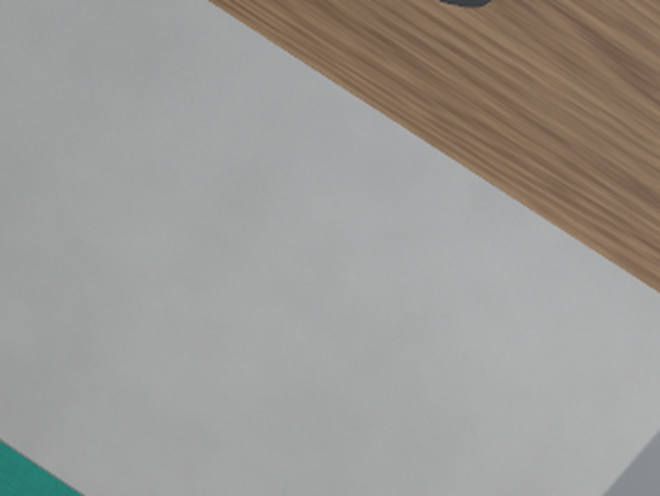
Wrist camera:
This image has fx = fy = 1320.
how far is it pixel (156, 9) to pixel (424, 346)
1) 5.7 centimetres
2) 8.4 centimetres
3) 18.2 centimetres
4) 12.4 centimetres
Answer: 4
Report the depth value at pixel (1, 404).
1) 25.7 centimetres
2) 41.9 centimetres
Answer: 2
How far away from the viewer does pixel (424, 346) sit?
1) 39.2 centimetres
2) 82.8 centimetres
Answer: 1
